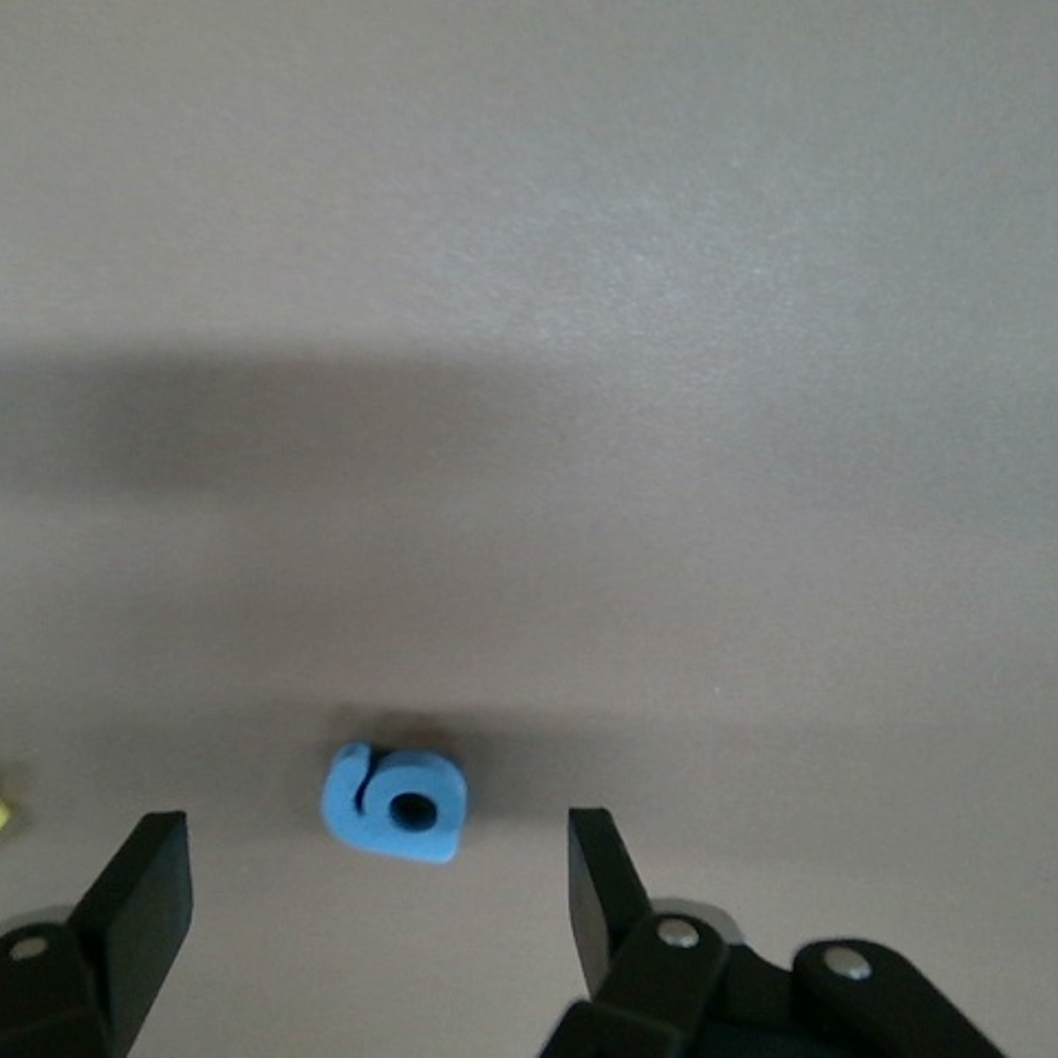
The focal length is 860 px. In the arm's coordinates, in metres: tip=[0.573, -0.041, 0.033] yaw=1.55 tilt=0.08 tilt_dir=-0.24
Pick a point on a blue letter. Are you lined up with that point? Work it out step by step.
Blue letter: at (393, 803)
Where the gripper would land: (385, 773)
Error right in the image ≈ 0.002 m
Error up in the image ≈ -0.009 m
Image right, in the arm's axes = (cos(yaw), sin(yaw)) = (cos(1.55), sin(1.55)) = (0.021, 1.000)
Image up, in the arm's axes = (-sin(yaw), cos(yaw)) = (-1.000, 0.021)
Move = error right * image right + error up * image up = 0.002 * (0.021, 1.000) + (-0.009) * (-1.000, 0.021) = (0.009, 0.002) m
Goal = tip + move = (0.573, -0.041) + (0.009, 0.002) = (0.582, -0.039) m
Length of the move = sqrt(0.009^2 + 0.002^2) = 0.009 m
Lined up (within 0.02 m)? 0.009 < 0.02, so yes
